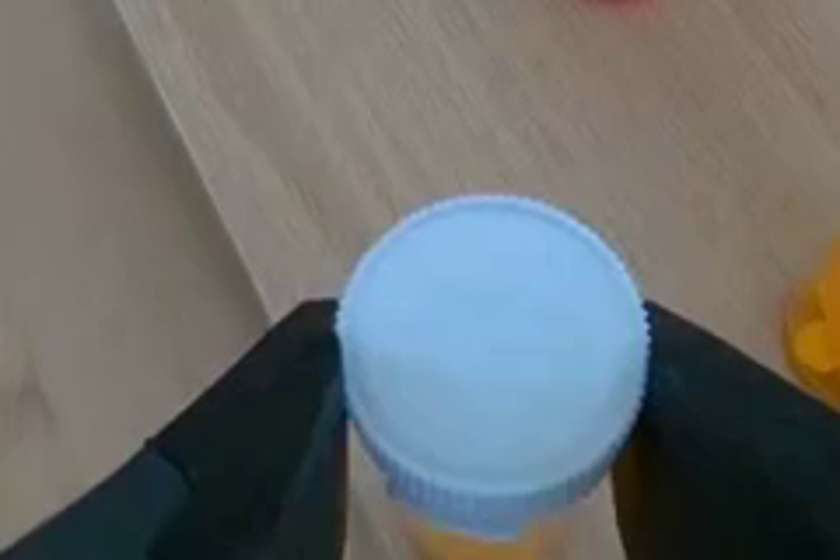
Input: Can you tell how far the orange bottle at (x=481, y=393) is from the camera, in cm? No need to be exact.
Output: That's 9cm.
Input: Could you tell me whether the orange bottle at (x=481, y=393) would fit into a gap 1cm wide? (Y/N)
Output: N
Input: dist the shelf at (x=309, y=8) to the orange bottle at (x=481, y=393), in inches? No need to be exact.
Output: They're about 4in apart.
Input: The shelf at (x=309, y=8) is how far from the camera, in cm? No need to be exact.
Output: 18cm from the camera.
